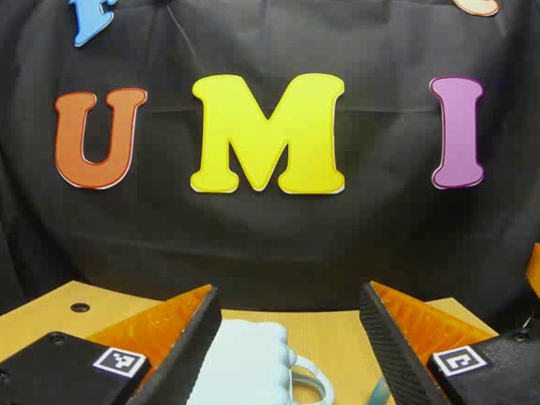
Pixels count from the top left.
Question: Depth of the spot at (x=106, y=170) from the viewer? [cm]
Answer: 62.9

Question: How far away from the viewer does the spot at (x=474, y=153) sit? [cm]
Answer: 57.3

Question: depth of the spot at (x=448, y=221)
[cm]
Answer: 60.5

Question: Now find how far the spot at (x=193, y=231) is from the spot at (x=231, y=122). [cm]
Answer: 27.7

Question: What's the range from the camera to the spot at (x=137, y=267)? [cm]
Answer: 66.0

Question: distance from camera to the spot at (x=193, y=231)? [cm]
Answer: 63.5

